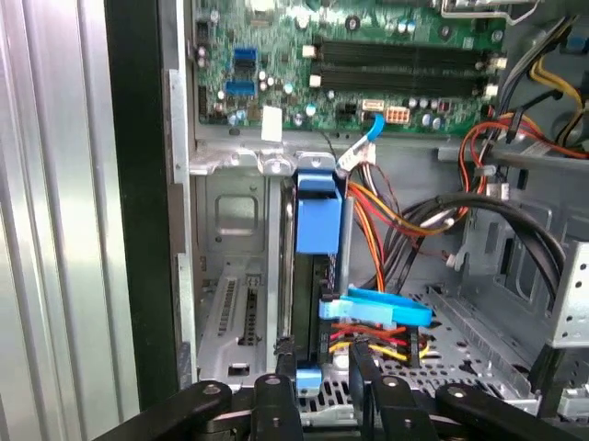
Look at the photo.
nearer item, point (x=148, y=36) vs the disk @ (x=317, y=224) = point (x=148, y=36)
camera-to-flat blue connector @ (x=377, y=308) distance (centimetres) = 17.8
measured depth of point (x=428, y=125) (centimetres) = 30.8
measured depth of the board @ (x=368, y=45) (centimetres) = 28.5
distance from camera to point (x=88, y=162) (centimetres) = 31.2
depth at point (x=202, y=373) (centimetres) = 20.0
point (x=411, y=199) vs point (x=161, y=61) farther = point (x=411, y=199)
line length the flat blue connector @ (x=377, y=308) to point (x=392, y=180) (centimetres) = 18.1
